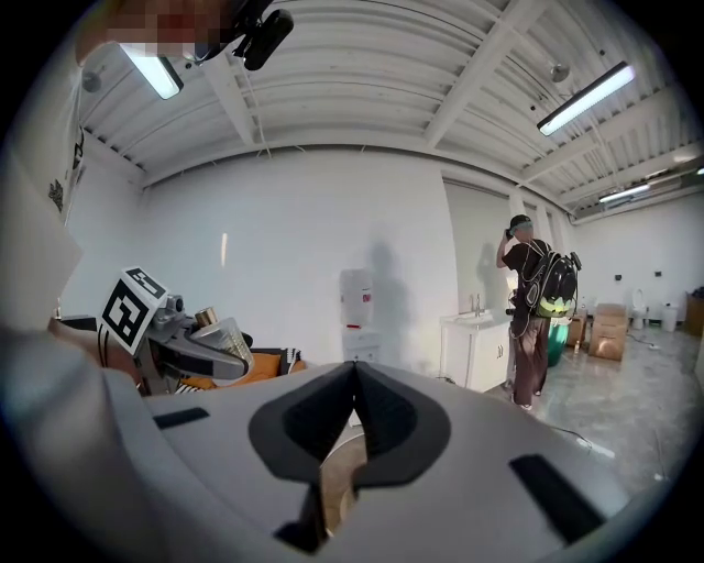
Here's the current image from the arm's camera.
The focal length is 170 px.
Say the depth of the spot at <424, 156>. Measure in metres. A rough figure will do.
roughly 1.74 metres
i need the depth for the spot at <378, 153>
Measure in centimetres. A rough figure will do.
roughly 167 centimetres
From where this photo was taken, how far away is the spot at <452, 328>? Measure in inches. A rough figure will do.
roughly 59 inches
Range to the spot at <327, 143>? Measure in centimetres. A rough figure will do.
roughly 150 centimetres
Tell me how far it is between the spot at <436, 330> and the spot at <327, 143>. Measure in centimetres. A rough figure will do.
roughly 235 centimetres
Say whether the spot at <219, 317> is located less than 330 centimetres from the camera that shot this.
yes
